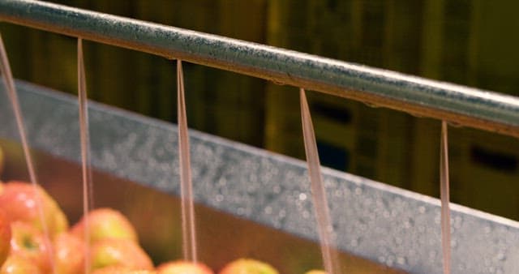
The longest side of the red apple near (x=105, y=226) is approximately 0.2 ft.
